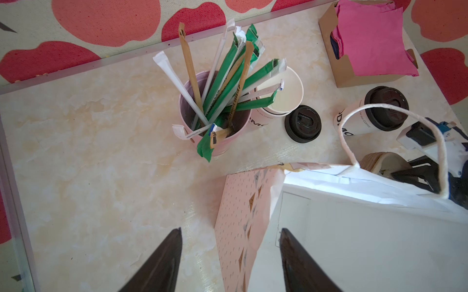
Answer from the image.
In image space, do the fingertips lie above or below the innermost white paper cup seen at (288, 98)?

The fingertips appear below the innermost white paper cup seen at (288, 98) in the image.

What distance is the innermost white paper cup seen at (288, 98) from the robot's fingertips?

The innermost white paper cup seen at (288, 98) is 25.9 centimeters away.

